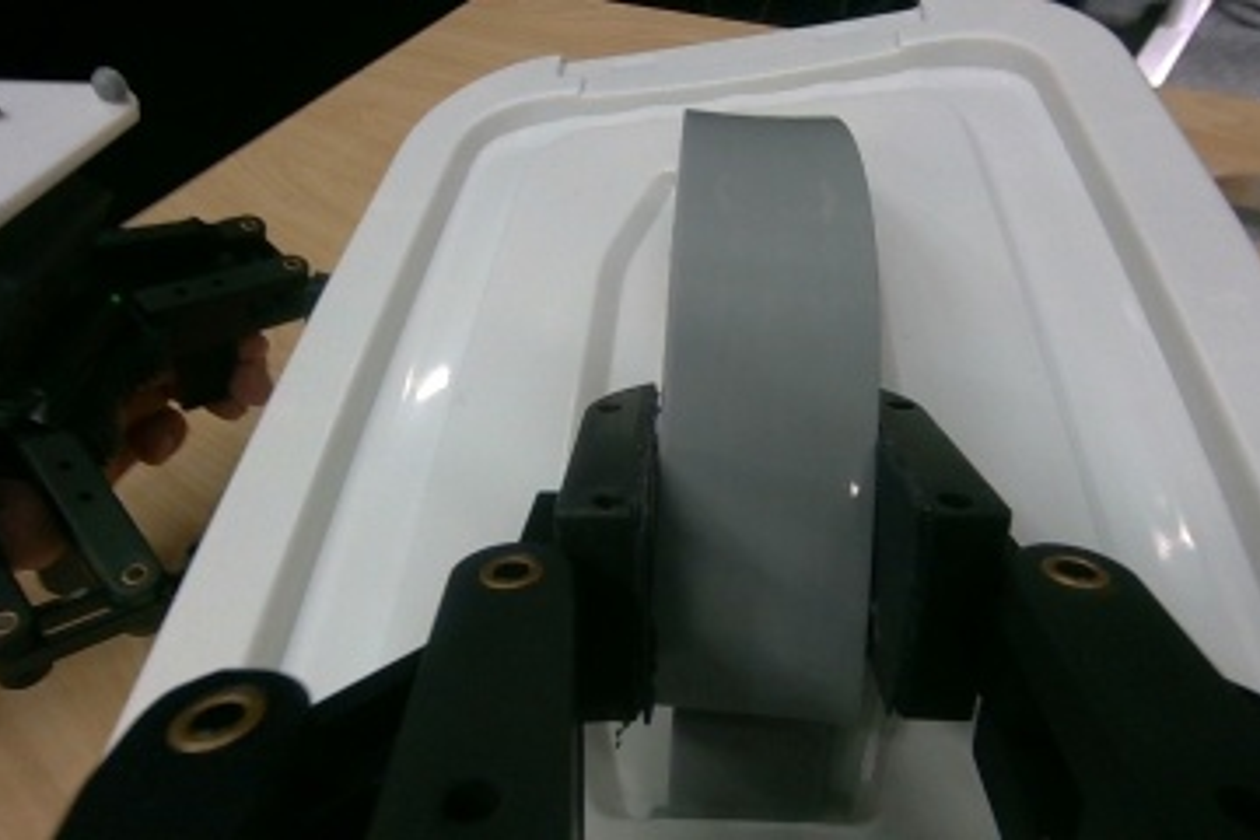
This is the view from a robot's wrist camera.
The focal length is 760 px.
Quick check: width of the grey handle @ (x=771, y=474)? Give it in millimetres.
25 millimetres
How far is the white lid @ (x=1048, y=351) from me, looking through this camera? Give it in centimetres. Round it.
14 centimetres
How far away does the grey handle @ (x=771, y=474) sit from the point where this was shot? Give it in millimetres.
89 millimetres
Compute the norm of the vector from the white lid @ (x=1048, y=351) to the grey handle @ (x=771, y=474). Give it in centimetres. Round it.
8 centimetres
